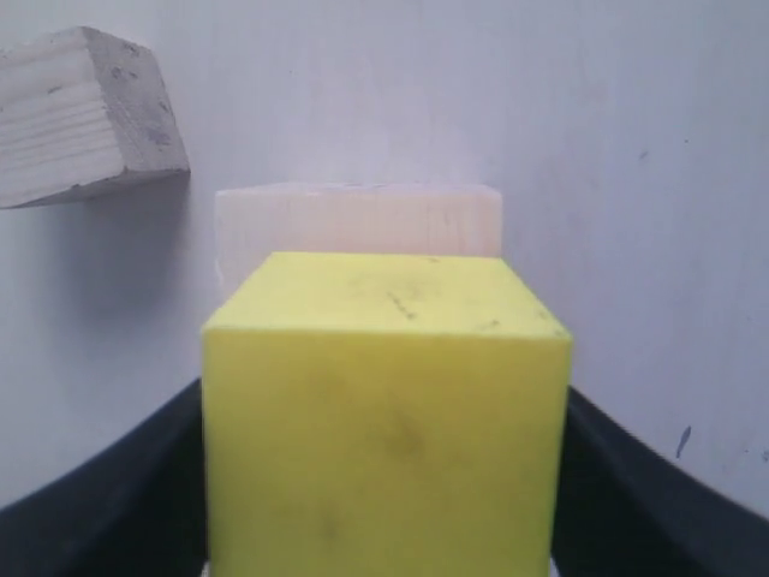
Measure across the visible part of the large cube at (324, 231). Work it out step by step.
True size: about 7.7 cm
Endpoints: (216, 247), (503, 206)
Size in pixels = sqrt((503 - 216)^2 + (247 - 206)^2) = 290 px
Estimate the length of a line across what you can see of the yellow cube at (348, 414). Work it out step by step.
True size: about 5.6 cm
Endpoints: (203, 414), (564, 414)
Size in pixels = 564 - 203 = 361 px
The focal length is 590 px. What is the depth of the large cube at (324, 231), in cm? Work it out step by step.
Distance = focal length * true size / size in pixels = 590 * 7.7 / 290 = 15.7 cm
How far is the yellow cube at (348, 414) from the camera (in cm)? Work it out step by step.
Distance = focal length * true size / size in pixels = 590 * 5.6 / 361 = 9.2 cm
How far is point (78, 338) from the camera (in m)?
0.257
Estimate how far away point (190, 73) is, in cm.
23.3
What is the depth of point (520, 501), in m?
0.092
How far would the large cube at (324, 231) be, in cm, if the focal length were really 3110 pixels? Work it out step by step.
Distance = focal length * true size / size in pixels = 3110 * 7.7 / 290 = 82.6 cm
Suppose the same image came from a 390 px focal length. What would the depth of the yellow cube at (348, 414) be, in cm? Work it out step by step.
Distance = focal length * true size / size in pixels = 390 * 5.6 / 361 = 6.0 cm
